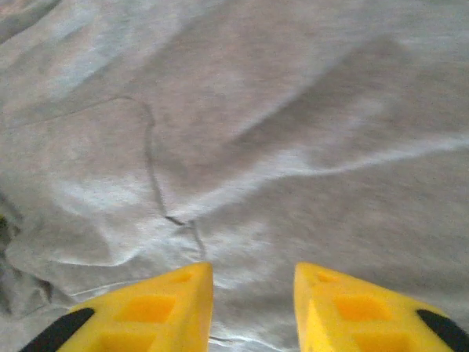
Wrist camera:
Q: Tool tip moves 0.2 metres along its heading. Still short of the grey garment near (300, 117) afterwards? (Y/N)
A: N
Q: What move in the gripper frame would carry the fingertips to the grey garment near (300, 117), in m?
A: It's 0.023 metres to the right, 0.024 metres up and 0.081 metres forward in the gripper's frame.
